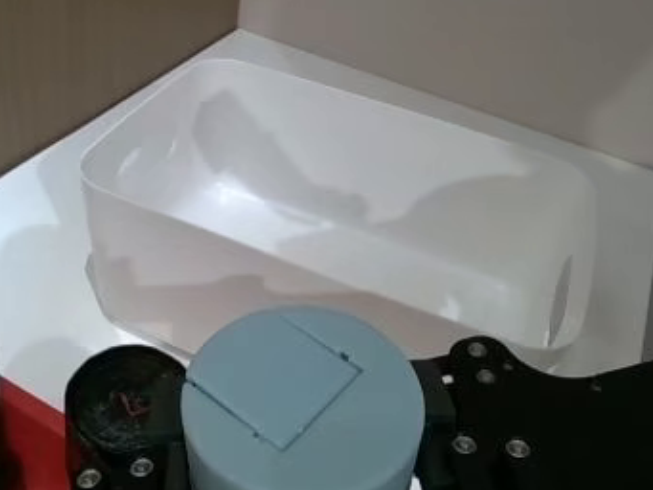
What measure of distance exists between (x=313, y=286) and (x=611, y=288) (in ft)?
0.991

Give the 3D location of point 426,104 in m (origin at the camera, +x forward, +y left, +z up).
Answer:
(0.794, -0.104, 0.149)

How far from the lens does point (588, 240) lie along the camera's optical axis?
1.543 feet

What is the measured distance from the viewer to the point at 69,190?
1.959 feet

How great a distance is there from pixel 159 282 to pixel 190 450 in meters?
0.296

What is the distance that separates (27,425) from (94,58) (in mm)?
382

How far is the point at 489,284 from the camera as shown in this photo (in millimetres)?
588

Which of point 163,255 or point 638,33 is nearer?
point 163,255

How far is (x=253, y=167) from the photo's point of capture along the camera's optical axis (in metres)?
0.606

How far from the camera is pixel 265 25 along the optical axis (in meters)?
0.842

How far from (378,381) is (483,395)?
0.057 metres

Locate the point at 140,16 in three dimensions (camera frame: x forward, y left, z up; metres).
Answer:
(0.680, 0.175, 0.214)

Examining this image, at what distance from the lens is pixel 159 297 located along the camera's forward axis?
462mm

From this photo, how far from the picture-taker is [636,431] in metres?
0.215

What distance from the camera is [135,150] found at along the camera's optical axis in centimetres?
50.3

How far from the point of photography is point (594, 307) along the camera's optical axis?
582 mm

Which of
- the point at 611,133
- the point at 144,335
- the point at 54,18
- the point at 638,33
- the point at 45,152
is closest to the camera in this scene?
the point at 144,335

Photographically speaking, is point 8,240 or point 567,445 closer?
point 567,445

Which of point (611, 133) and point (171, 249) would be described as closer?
point (171, 249)

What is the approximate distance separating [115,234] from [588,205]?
0.978 ft

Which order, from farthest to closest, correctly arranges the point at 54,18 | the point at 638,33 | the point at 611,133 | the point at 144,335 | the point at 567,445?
the point at 611,133 > the point at 638,33 > the point at 54,18 > the point at 144,335 > the point at 567,445

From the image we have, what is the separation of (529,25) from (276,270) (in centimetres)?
45.1

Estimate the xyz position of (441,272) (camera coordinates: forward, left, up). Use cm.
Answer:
(59.1, -8.7, -2.0)
